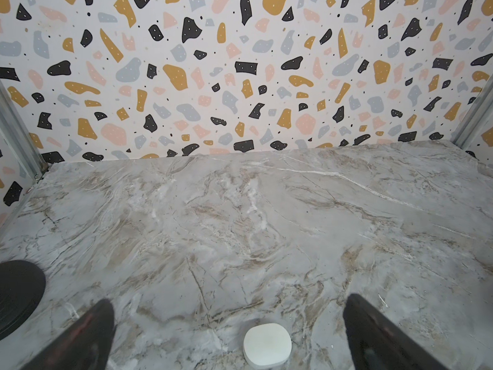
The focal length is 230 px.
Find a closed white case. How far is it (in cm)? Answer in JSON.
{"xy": [267, 345], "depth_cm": 28.2}
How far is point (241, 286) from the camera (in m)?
0.360
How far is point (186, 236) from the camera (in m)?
0.426
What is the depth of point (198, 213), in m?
0.469
